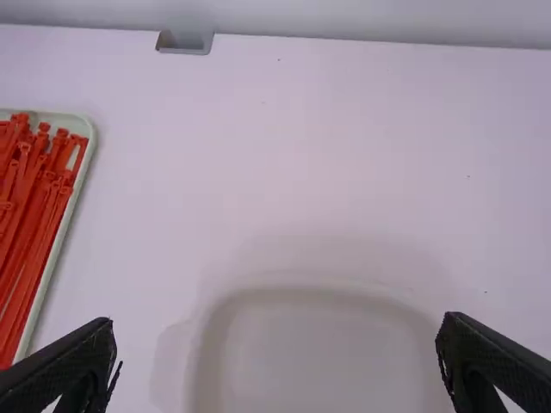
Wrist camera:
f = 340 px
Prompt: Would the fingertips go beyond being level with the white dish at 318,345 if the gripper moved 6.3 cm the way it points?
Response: No

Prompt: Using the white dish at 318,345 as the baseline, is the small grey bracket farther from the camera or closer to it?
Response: Farther

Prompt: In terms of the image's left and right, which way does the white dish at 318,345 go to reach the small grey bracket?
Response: Left

